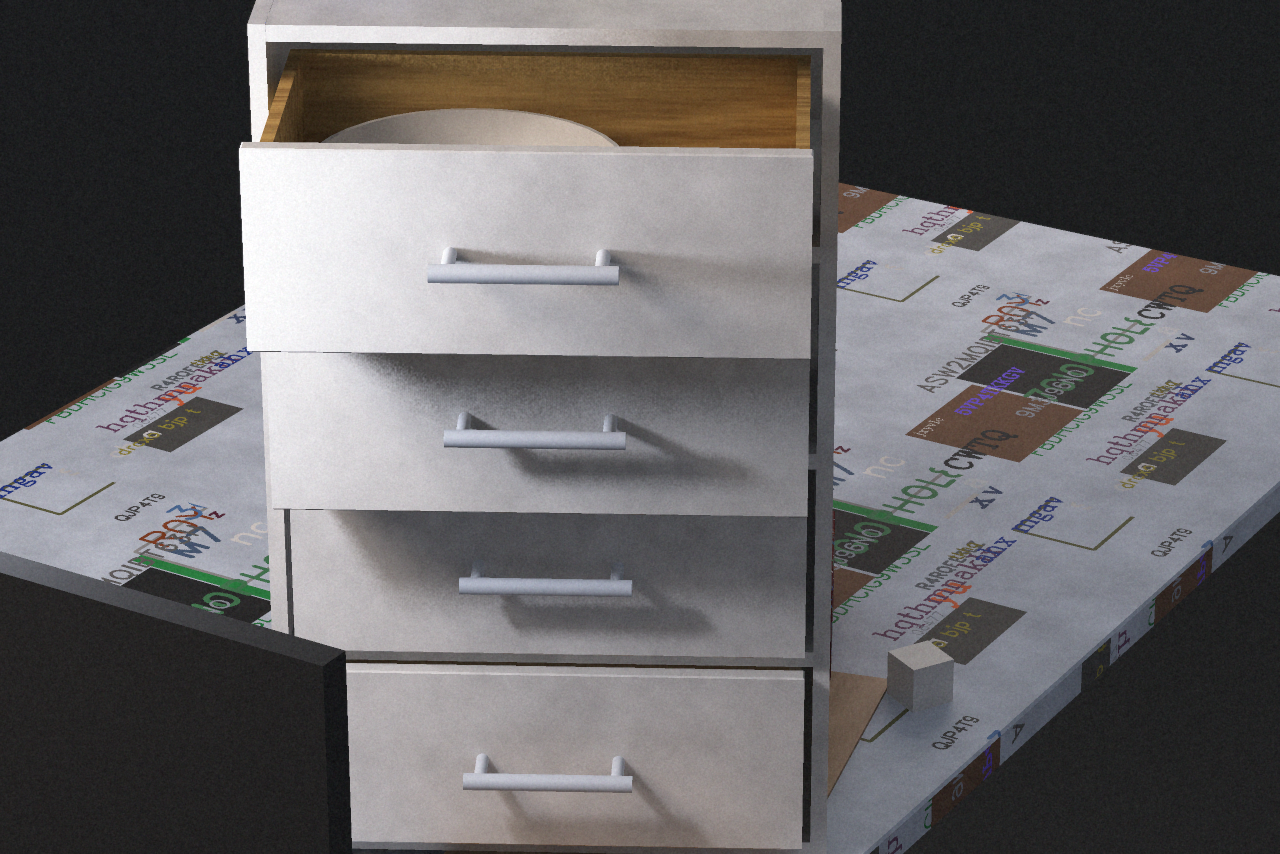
pixel (918, 843) depth (from camera) ... 4.57 m
camera distance the block at pixel (920, 676) minus pixel (710, 175) ... 0.56 m
lens-to-pixel (923, 143) distance ... 6.45 m
pixel (862, 294) distance to camera ... 3.71 m
